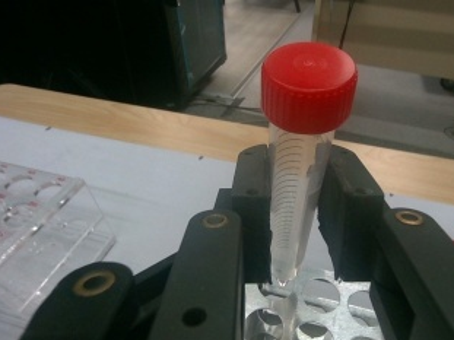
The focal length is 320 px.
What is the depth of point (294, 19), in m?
2.908
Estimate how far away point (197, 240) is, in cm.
6.5
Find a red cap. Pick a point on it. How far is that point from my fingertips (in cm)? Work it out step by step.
Where the fingertips would meet: at (296, 193), depth ≈ 11.2 cm
Red cap: at (308, 72), depth ≈ 6.1 cm
Forward = object depth - fingertip depth = 6.1 - 11.2 = -5.1 cm
Right of the fingertips ≈ -0.2 cm
Down from the fingertips ≈ -2.6 cm
Total distance = √(forward² + right² + down²) = √((-5.1)² + (-0.2)² + (-2.6)²) = 5.7 cm
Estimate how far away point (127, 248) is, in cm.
26.2
